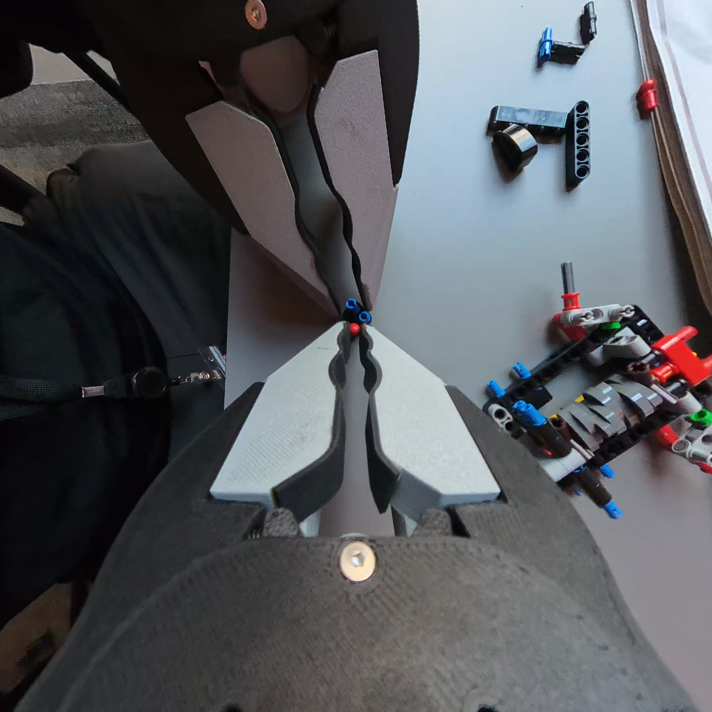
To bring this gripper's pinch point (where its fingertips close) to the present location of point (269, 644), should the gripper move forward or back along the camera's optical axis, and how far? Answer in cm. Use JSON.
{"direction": "back", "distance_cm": 11.2}

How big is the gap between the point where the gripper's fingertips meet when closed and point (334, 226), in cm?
6.6

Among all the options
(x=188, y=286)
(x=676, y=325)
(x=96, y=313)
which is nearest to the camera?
(x=676, y=325)

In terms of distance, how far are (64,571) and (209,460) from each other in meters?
0.281

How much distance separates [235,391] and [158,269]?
213mm

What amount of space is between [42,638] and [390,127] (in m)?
1.587

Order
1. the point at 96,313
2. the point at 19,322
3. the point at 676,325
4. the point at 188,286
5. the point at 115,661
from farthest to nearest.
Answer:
the point at 188,286 > the point at 96,313 > the point at 19,322 > the point at 676,325 > the point at 115,661

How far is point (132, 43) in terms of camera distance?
0.085 metres

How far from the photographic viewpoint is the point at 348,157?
4.35 inches

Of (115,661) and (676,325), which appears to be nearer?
(115,661)

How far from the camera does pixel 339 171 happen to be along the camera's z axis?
0.370ft

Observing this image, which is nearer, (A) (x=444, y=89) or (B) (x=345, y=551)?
(B) (x=345, y=551)

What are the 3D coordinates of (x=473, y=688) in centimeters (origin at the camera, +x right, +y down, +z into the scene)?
(1.5, 4.2, 3.8)

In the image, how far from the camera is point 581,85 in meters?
0.157

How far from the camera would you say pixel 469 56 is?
164 millimetres

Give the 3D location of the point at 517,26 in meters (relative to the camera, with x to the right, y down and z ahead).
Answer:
(0.087, -0.177, 0.161)

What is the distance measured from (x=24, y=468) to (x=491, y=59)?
0.370 m

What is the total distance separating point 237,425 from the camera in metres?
0.080

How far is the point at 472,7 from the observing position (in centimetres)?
16.3

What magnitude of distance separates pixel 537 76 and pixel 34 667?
1.724m

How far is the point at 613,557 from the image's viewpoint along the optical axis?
0.156m

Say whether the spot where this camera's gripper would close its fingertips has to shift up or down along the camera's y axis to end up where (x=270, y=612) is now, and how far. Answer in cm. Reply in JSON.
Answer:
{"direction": "down", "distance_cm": 5.2}

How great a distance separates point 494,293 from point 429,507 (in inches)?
5.25

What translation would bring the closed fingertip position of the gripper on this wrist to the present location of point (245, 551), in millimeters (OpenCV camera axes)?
(-18, 47, -102)

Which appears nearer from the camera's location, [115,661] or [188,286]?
[115,661]

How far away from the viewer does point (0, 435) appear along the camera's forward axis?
7.05 inches

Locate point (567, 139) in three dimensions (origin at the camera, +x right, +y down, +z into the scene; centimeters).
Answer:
(11.1, -11.3, 15.6)
